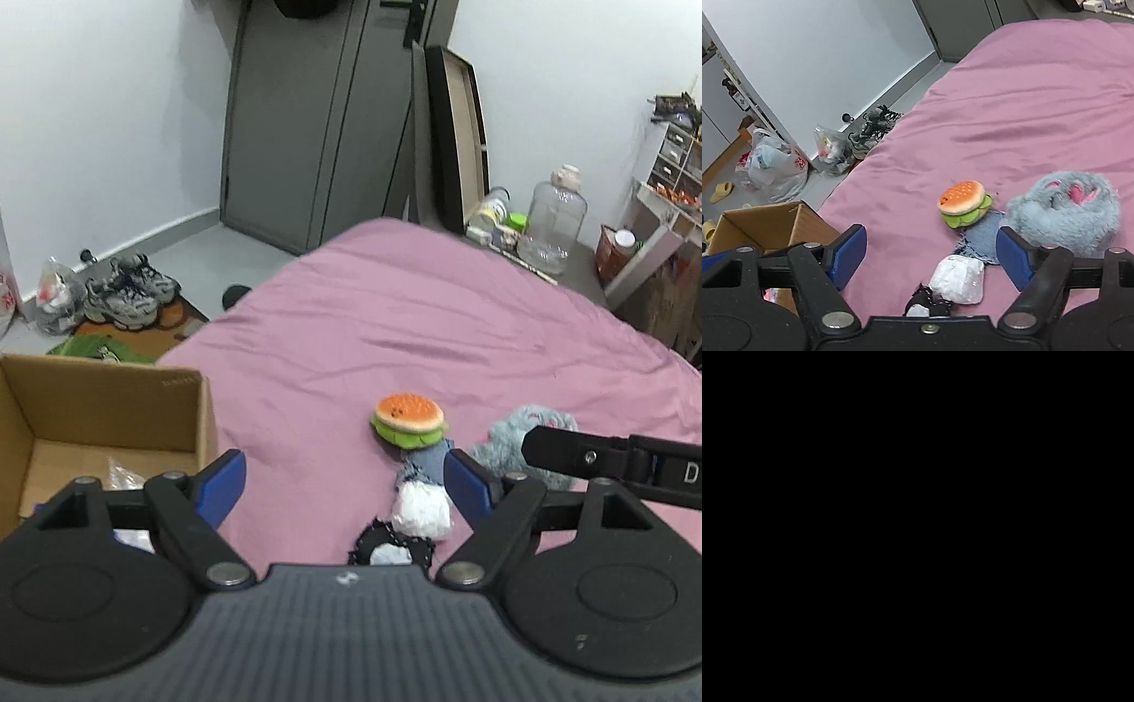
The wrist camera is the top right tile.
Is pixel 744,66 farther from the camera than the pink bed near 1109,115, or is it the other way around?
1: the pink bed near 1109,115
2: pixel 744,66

2

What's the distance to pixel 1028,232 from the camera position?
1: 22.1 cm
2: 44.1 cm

1

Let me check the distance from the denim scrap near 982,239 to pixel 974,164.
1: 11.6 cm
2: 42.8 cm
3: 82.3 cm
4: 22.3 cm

1

